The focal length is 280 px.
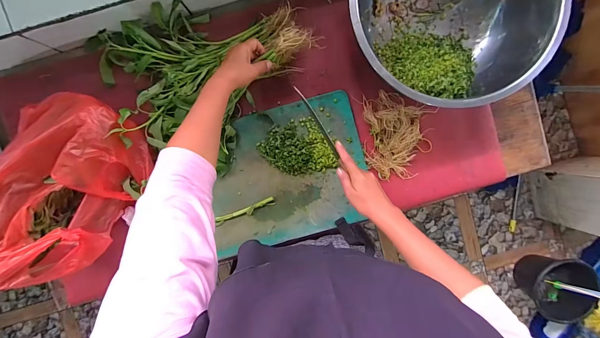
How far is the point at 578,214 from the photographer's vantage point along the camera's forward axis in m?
1.24

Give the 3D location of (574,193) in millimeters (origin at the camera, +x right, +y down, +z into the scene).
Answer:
(1165, 104, 1200)

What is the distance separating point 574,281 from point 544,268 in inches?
9.50

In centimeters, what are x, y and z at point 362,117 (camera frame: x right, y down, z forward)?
(14.1, -11.5, 63.6)

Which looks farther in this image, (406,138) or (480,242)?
(480,242)

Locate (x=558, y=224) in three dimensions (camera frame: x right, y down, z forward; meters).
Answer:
(1.224, 0.261, 1.342)

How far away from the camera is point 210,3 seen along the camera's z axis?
61.4 centimetres

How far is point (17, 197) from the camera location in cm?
48.8

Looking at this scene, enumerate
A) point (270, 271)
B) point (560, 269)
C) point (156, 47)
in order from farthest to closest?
point (560, 269)
point (156, 47)
point (270, 271)

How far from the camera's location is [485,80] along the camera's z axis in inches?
24.66

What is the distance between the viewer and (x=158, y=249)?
0.27m

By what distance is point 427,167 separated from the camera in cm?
64.9

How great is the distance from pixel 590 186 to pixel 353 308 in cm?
140.7

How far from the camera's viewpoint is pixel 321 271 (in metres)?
0.29

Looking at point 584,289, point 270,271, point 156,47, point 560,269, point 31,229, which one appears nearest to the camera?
point 270,271

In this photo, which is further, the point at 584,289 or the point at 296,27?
the point at 584,289

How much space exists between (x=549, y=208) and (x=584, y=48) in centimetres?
75.3

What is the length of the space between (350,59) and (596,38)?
137.2cm

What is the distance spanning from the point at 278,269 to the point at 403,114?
0.48 m

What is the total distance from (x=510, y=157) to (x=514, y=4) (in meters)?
0.32

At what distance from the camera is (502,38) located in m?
0.59

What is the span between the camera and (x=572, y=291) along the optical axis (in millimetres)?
1303

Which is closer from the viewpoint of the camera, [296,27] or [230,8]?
[296,27]
